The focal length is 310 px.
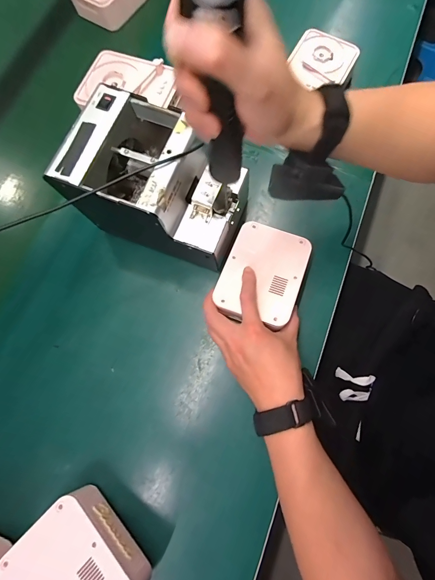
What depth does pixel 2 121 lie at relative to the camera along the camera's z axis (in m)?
0.756

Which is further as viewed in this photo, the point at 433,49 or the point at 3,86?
the point at 433,49

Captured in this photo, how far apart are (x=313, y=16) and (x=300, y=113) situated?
0.997 meters

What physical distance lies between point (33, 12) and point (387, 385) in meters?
1.010

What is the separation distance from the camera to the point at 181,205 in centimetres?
38.0

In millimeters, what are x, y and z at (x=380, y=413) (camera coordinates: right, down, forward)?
(240, 180, 421)

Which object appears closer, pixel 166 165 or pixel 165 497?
pixel 166 165

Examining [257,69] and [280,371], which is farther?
[280,371]

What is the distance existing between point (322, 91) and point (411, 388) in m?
0.411

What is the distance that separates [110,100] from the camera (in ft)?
1.127

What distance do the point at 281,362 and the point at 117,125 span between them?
32.6 cm

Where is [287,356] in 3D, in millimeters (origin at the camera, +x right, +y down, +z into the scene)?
(83, 75, 339)

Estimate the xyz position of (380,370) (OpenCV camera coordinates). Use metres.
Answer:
(0.256, 0.124, 0.444)

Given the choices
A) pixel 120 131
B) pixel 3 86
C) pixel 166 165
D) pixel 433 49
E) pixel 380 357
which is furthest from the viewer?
pixel 433 49

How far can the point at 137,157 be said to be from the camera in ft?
1.129

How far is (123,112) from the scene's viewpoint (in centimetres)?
35.9

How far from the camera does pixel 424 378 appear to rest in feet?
1.359

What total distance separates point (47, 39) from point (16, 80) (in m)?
0.115

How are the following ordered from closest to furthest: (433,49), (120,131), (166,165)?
(166,165) < (120,131) < (433,49)

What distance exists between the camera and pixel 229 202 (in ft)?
1.248

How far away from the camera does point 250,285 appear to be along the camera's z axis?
0.361 meters

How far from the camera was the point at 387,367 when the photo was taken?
1.447 feet

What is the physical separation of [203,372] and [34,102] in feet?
2.542
